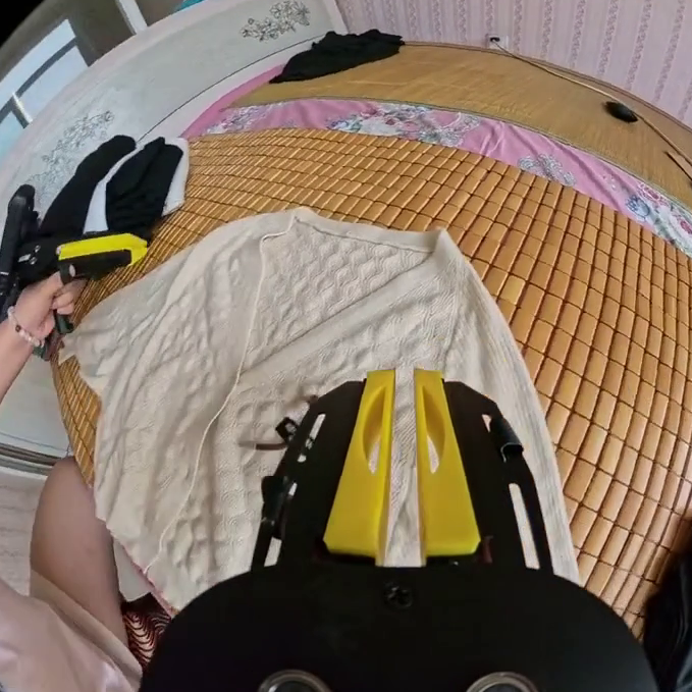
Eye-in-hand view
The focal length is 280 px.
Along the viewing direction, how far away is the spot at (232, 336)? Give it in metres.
0.349m
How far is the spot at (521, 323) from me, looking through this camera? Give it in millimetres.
260mm
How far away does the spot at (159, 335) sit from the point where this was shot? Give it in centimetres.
38.4cm
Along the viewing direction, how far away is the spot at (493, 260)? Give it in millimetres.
301mm
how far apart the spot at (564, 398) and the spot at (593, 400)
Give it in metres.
0.035m
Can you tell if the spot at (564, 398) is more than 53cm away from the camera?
no
